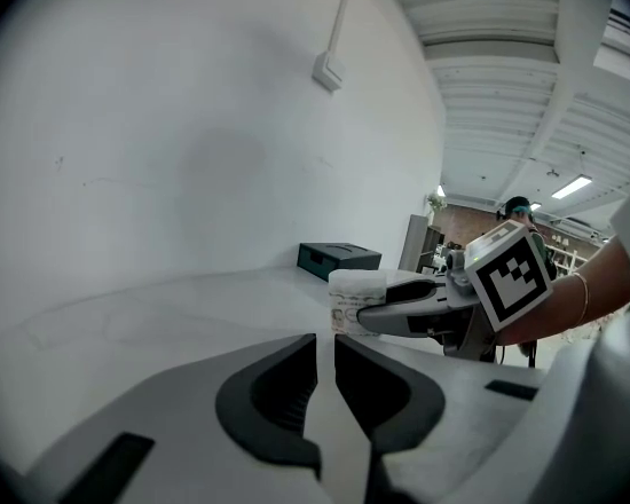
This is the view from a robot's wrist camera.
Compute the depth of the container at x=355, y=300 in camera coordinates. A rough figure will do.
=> I'd say 8 inches.
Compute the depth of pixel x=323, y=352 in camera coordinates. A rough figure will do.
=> I'd say 8 inches.
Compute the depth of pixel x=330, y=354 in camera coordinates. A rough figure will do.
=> I'd say 8 inches.
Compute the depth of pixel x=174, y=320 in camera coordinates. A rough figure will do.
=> I'd say 8 inches.
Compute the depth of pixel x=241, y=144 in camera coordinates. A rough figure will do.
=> I'd say 12 inches.
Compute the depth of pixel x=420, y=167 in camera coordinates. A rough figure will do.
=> I'd say 43 inches.
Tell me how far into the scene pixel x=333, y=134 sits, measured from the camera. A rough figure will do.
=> Around 18 inches.
